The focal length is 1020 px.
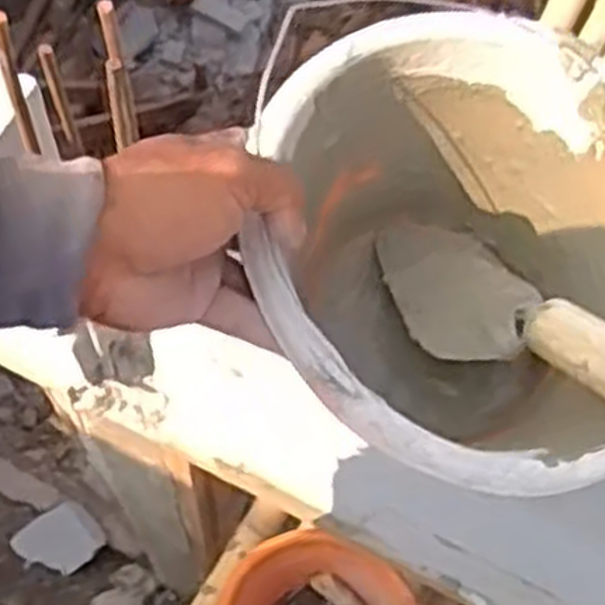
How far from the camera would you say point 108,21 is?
606 mm

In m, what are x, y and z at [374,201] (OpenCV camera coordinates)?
(0.047, -0.067, 0.694)

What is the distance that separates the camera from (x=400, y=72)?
58.8cm

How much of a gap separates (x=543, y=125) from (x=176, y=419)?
74.8 cm

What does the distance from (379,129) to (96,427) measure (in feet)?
2.691

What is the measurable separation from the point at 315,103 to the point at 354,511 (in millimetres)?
680

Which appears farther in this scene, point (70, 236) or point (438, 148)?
point (438, 148)

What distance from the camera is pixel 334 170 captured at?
2.035 ft

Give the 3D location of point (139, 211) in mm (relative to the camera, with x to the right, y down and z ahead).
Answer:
(-70, -39, 442)

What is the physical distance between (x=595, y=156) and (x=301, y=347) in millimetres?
228

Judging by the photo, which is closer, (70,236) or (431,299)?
(70,236)

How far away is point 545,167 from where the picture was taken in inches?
24.84

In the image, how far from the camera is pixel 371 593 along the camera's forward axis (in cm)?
129.8

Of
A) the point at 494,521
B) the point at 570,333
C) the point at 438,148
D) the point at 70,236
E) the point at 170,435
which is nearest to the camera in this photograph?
the point at 70,236

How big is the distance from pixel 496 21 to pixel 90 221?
0.266 m

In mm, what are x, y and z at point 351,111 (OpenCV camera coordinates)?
(27, -107, 593)

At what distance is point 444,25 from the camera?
0.573m

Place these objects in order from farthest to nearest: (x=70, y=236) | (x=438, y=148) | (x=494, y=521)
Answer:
(x=494, y=521) → (x=438, y=148) → (x=70, y=236)

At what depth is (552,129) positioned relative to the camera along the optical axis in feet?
1.986

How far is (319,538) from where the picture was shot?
50.78 inches

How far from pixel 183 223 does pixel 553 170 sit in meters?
0.273

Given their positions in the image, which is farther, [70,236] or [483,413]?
[483,413]

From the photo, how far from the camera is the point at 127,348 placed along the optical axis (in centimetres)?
127.4
